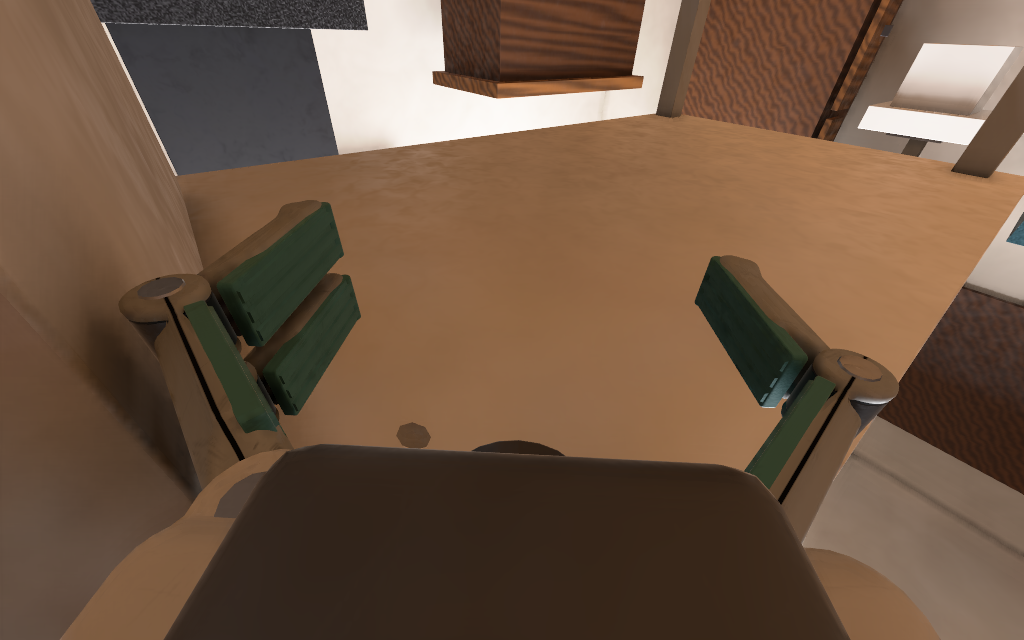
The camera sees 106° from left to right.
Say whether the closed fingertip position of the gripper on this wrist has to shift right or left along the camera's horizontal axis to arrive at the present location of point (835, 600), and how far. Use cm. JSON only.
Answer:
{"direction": "right", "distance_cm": 2.6}

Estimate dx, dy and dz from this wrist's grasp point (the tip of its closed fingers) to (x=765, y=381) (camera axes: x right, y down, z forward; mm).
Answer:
(60, 32, -35)

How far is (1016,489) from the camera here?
7.069ft

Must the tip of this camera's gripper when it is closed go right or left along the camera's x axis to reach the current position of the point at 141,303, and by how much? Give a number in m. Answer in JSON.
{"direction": "left", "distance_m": 0.075}

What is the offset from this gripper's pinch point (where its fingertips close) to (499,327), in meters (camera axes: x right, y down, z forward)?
(-0.013, 0.022, 0.164)

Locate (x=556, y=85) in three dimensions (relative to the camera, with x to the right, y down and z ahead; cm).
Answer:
(21.9, -115.4, 189.9)

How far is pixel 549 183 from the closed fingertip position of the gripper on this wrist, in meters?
0.487

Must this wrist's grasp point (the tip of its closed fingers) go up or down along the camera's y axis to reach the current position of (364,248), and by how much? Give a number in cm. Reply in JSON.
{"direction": "up", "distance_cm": 5.6}

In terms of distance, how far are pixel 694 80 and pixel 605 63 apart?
0.671 metres

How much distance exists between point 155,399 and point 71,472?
0.070 feet

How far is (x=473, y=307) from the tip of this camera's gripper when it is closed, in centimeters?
18.7

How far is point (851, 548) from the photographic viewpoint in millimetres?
2266

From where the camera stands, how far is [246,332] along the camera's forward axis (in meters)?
0.090

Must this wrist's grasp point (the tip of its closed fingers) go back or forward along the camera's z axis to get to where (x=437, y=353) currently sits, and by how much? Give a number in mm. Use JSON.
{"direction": "forward", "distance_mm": 138}

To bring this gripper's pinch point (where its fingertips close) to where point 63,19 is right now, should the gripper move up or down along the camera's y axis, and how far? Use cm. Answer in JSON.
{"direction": "up", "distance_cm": 13.0}

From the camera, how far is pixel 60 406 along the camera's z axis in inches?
2.60

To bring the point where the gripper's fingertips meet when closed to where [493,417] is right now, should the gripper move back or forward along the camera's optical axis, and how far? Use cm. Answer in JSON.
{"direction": "forward", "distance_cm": 9.5}

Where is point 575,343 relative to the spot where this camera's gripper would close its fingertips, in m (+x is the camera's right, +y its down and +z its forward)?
(0.043, 0.034, 0.152)

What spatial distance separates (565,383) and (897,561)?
3231 millimetres

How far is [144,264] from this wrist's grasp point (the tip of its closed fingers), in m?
0.134
